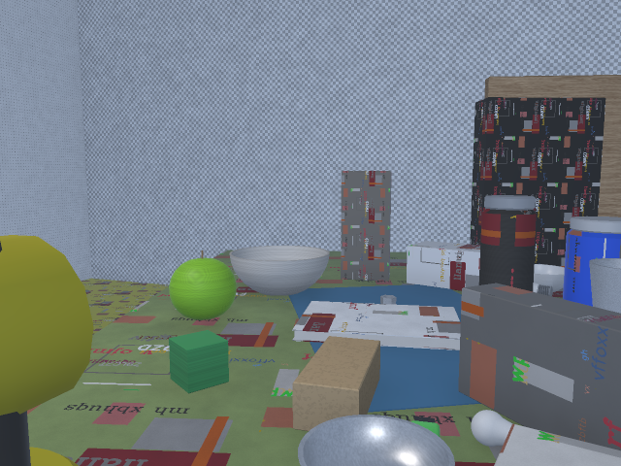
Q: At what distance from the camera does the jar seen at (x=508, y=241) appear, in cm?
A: 57.0 cm.
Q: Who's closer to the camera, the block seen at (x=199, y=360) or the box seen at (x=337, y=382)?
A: The box.
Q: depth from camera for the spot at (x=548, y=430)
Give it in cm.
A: 33.5 cm.
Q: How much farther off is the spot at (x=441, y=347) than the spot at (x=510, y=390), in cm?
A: 15.0 cm.
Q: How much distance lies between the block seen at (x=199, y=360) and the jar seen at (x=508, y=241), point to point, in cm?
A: 37.3 cm.
